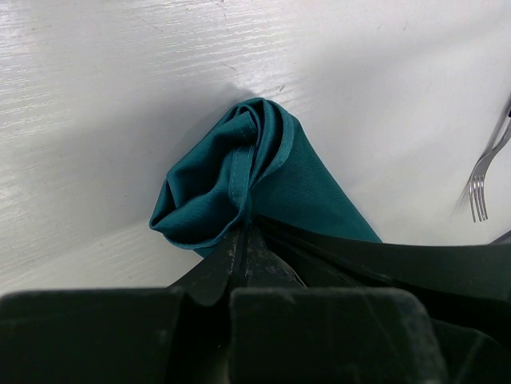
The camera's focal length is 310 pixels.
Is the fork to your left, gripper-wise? nope
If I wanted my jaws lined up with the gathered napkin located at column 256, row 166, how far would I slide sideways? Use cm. right 0.5 cm
